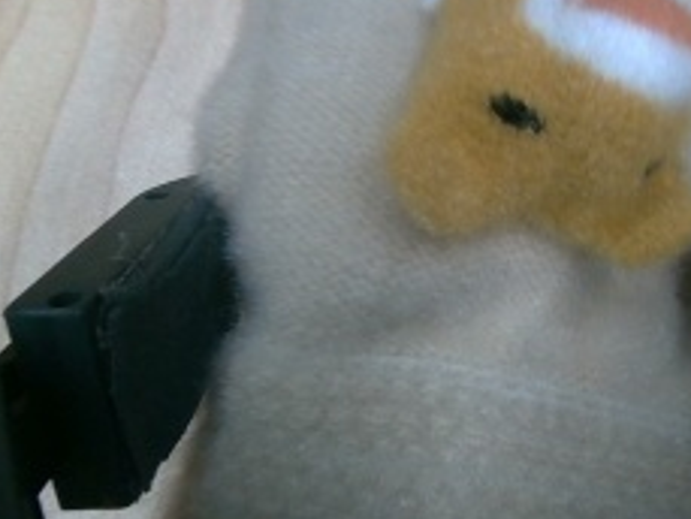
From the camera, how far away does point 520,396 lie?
77mm

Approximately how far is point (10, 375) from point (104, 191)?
59 mm

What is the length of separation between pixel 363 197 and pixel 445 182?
0.038 feet

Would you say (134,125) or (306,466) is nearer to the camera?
(306,466)

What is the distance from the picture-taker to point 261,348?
0.088m

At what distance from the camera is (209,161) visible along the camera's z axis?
10.6 centimetres

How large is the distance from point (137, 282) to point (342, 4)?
0.053m

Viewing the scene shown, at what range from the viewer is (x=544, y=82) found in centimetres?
7.9

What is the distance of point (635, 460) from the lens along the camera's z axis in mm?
78

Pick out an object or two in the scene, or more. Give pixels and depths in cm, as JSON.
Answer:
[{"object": "plush glove", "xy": [487, 233], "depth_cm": 8.3}]

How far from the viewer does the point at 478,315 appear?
3.17 inches

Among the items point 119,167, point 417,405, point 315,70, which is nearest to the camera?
point 417,405

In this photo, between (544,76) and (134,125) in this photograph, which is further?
(134,125)

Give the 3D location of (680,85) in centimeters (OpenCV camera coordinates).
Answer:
(4.3, -2.2, 7.8)

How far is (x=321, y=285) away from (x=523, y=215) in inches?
1.09

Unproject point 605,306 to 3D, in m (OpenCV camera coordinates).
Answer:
(0.034, 0.006, 0.083)

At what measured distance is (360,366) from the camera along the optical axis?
8.1 cm

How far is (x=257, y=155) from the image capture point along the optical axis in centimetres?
9.6
